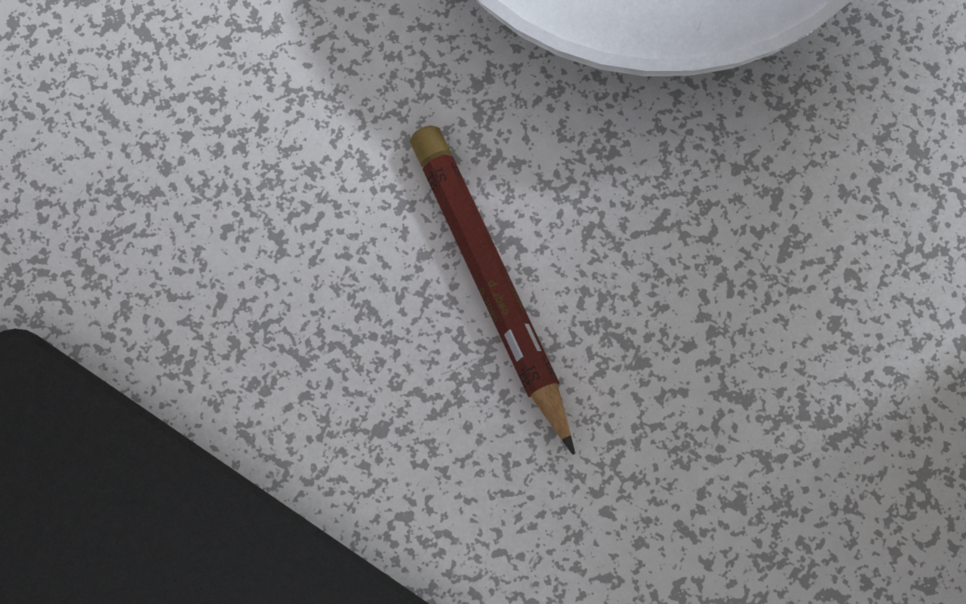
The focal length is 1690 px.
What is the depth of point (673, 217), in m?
0.401
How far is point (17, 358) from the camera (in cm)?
37.9
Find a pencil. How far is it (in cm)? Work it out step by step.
Position in the image: (491, 277)
Opposite edges: (421, 127), (573, 454)
Apparent size = sqrt((573 - 421)^2 + (454 - 127)^2) = 361 px
True size ≈ 8.5 cm
Distance = focal length * true size / apparent size = 1690 * 8.5 / 361 = 39.8 cm
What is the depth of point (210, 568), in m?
0.365
